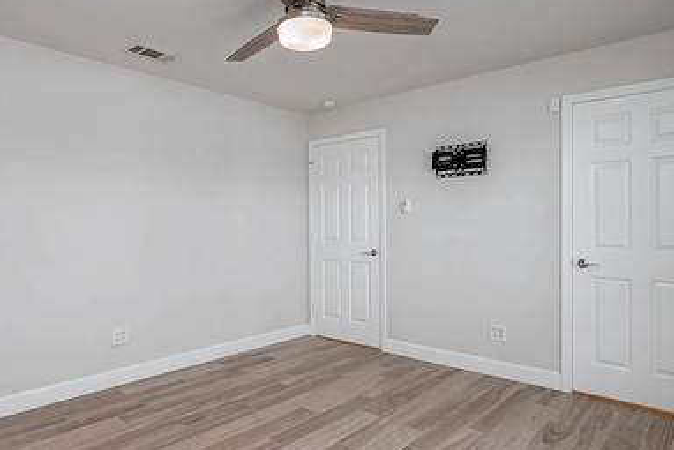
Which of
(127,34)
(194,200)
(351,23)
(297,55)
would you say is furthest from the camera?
(194,200)

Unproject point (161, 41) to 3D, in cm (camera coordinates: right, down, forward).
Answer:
(-124, -128, 315)

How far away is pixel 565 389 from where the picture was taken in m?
3.85

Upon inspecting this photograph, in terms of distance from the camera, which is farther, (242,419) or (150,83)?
(150,83)

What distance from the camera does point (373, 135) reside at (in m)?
4.91

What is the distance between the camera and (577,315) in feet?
12.6

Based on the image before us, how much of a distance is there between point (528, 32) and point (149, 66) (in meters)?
2.80

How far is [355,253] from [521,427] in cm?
235

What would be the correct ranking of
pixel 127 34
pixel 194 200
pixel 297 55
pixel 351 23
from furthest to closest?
1. pixel 194 200
2. pixel 297 55
3. pixel 127 34
4. pixel 351 23

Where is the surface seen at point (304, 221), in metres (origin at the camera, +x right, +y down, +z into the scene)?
(-0.41, -0.05, 5.43)

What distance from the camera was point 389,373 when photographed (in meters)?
4.17

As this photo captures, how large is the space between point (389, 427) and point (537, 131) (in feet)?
8.37

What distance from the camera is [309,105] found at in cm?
504

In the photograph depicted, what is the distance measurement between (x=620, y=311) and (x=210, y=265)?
3.31 m

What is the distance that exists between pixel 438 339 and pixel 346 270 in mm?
1176

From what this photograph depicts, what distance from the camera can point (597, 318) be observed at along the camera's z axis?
3.78 meters

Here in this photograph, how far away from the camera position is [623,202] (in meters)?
3.65

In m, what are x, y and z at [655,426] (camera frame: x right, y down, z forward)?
(1.98, 1.27, 3.31)

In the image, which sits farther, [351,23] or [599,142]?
[599,142]

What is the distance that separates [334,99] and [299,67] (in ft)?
3.43

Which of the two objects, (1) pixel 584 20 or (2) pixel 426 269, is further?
(2) pixel 426 269

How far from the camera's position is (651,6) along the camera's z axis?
3.02 meters

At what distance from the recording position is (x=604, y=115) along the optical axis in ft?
12.2
